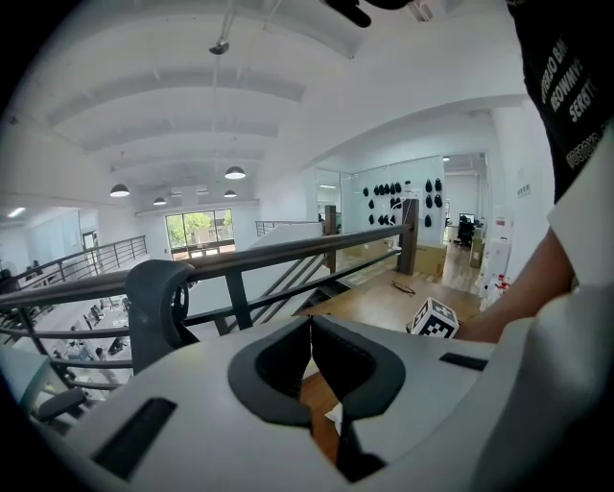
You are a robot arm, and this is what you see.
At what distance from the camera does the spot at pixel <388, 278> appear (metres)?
The spot at pixel <388, 278> sits about 0.807 metres away.
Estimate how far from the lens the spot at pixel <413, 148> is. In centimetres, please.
I'd estimate 221.2 centimetres.
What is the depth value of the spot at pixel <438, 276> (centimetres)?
That's 215.0 centimetres.
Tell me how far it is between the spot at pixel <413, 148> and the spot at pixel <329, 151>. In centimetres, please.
Best guess: 181.9 centimetres.
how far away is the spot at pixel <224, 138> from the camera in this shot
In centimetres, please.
About 316.2 centimetres.
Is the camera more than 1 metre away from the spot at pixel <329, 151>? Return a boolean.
True
